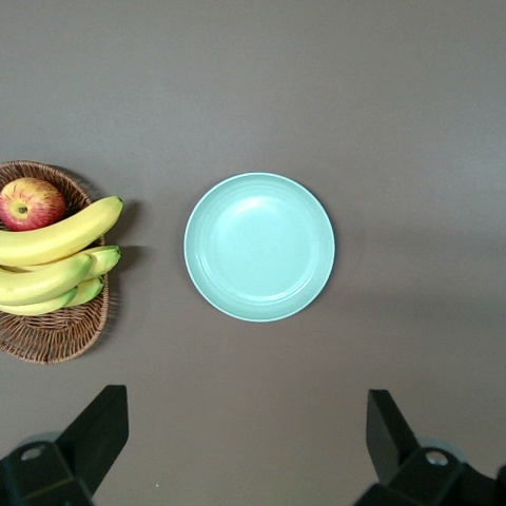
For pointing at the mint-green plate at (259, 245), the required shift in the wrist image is up.
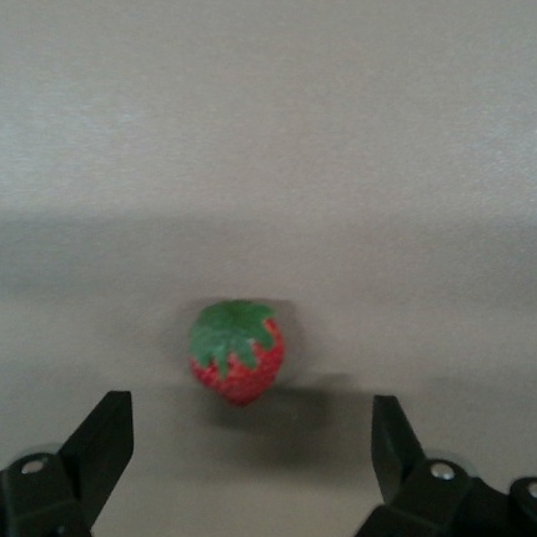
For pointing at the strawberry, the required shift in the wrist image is up.
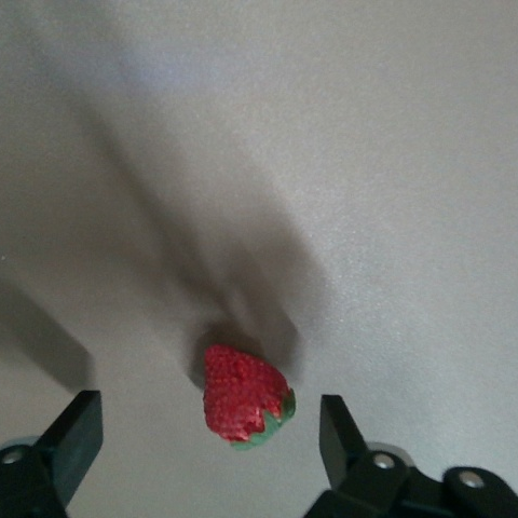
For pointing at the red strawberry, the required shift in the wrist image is up.
